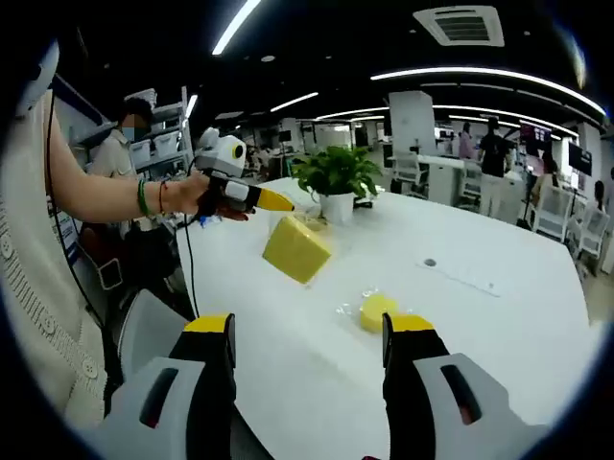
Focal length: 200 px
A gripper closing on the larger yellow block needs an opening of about 8.5 centimetres.
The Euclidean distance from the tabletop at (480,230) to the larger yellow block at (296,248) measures 84.0 centimetres.
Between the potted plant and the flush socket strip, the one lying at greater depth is the potted plant.
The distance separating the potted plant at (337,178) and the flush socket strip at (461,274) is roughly 53.2 centimetres.
